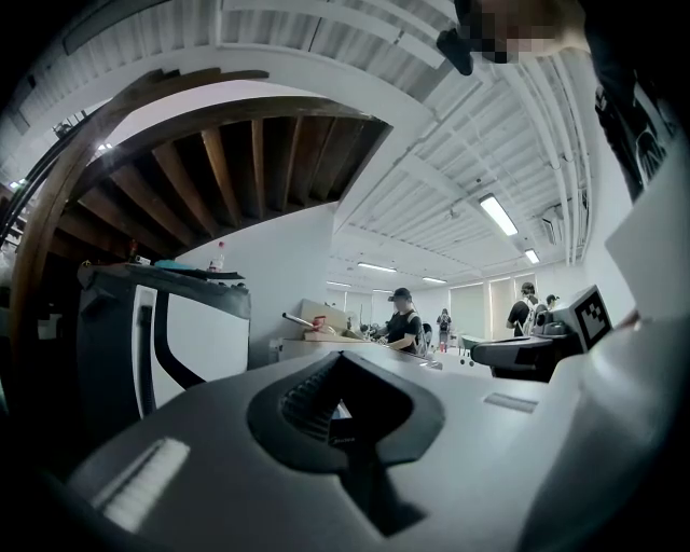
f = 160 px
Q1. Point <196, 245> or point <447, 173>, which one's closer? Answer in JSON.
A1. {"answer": "point <196, 245>"}

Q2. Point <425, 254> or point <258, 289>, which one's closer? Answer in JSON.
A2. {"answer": "point <258, 289>"}

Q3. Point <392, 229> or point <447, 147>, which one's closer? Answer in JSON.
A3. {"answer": "point <447, 147>"}

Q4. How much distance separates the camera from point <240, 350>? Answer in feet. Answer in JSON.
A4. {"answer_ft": 1.6}

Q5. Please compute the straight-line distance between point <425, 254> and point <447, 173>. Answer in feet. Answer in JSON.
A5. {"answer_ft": 8.6}

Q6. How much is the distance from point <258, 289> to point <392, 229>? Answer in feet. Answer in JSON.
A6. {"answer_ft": 8.6}

